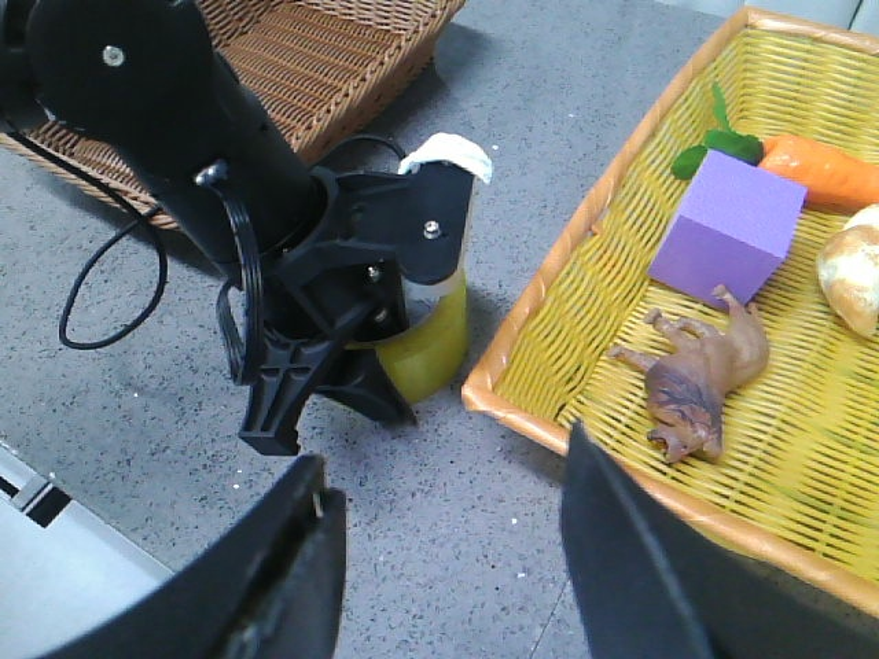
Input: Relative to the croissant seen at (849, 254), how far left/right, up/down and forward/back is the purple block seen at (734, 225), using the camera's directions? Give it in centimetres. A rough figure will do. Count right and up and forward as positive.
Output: (-7, 1, -1)
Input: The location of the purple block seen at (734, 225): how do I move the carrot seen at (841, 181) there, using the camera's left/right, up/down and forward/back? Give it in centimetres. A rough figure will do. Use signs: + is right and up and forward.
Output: (-9, -4, -6)
